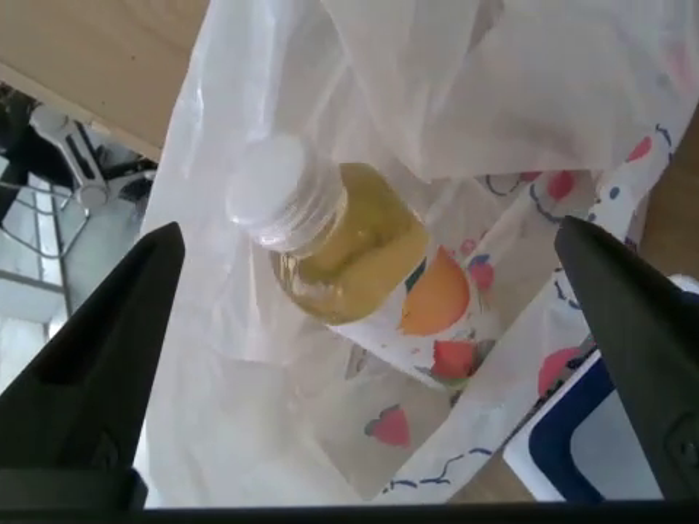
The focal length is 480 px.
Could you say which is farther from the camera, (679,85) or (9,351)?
(9,351)

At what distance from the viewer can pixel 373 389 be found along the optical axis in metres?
0.31

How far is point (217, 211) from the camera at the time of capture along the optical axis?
0.21 meters

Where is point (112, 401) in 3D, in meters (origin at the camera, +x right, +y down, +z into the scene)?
(-0.041, 0.024, 0.080)

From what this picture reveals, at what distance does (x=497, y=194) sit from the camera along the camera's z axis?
301 millimetres

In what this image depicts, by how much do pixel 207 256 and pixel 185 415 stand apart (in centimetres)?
9.6

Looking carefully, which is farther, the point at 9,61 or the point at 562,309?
the point at 9,61

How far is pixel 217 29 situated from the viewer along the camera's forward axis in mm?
189

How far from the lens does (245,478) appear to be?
0.895ft

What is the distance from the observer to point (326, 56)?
0.21 meters

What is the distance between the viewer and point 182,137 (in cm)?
20.6

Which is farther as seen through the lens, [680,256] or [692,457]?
[680,256]

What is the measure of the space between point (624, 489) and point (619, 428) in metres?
0.02

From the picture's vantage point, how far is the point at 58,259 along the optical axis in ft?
9.12

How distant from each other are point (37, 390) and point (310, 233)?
0.349ft

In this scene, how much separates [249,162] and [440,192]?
0.593 ft

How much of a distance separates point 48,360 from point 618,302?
0.10 m

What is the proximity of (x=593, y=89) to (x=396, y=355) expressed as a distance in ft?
0.52

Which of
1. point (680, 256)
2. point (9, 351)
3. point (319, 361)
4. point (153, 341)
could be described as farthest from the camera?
point (9, 351)

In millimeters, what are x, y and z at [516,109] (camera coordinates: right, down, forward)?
(93, -86, 270)

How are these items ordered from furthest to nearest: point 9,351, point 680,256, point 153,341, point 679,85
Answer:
point 9,351 → point 680,256 → point 679,85 → point 153,341

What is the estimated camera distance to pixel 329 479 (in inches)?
11.53

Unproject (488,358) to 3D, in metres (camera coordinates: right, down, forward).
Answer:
(0.061, 0.043, 0.213)
